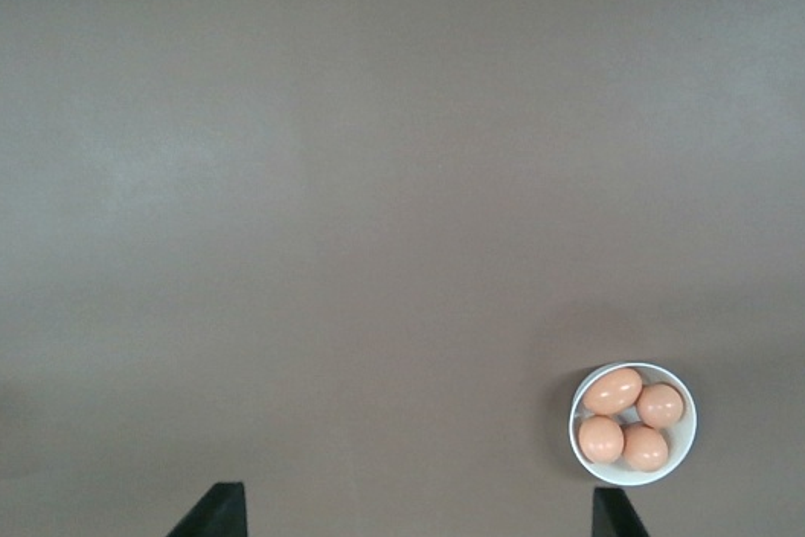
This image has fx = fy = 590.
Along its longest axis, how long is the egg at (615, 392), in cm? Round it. About 6 centimeters
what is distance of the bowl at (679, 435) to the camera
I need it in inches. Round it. About 22 inches
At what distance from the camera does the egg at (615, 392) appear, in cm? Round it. About 54 centimeters
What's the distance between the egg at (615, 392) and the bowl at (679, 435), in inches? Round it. About 3 inches
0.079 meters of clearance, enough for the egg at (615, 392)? Yes
